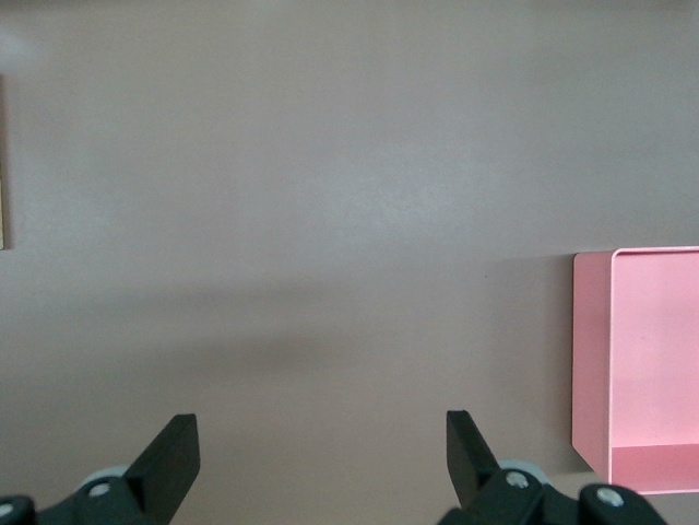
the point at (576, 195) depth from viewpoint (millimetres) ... 616
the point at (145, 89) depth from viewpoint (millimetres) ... 581
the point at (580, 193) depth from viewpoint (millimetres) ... 616
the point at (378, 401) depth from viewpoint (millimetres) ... 623
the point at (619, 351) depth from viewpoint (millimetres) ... 630
